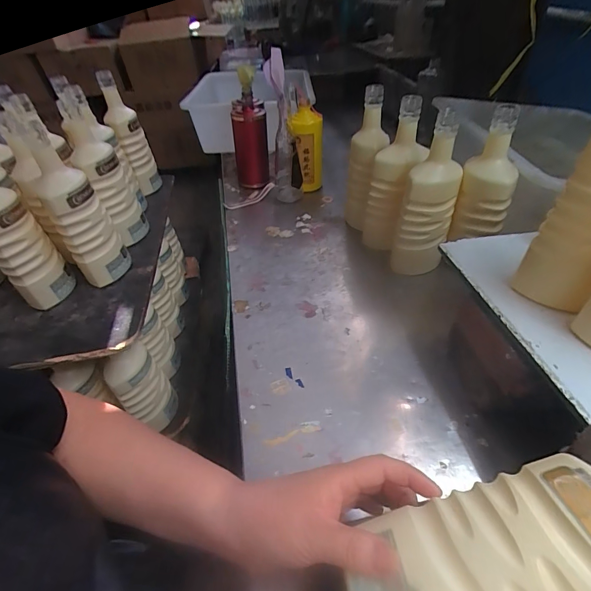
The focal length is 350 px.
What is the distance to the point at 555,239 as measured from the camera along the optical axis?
0.36m

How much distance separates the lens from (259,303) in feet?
1.91

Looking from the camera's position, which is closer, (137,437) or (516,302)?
(137,437)

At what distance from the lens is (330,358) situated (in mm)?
497

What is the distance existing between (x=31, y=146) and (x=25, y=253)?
0.15 m

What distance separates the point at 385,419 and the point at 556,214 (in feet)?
0.93

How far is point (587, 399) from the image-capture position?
0.30 metres

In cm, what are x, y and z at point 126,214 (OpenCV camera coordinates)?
(-30.7, -14.7, 64.4)

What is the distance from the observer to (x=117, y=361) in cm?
58.5

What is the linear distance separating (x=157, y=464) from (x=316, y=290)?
1.259 ft

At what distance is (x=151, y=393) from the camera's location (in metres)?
0.63

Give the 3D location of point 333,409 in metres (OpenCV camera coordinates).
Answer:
(0.047, 0.141, 0.438)

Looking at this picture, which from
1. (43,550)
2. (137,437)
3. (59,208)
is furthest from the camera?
(59,208)

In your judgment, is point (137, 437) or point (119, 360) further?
point (119, 360)

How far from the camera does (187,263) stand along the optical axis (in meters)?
1.09

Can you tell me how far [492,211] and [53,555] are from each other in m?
0.62

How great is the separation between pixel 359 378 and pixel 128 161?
0.62 m

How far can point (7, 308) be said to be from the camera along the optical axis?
57.7 centimetres

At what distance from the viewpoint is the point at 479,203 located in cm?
53.9

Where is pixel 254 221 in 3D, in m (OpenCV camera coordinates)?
(-0.090, -0.164, 0.783)

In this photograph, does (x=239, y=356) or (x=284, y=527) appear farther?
(x=239, y=356)

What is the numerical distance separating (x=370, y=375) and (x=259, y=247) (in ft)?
1.16

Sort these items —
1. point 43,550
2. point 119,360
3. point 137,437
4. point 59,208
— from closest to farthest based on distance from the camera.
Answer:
1. point 43,550
2. point 137,437
3. point 59,208
4. point 119,360
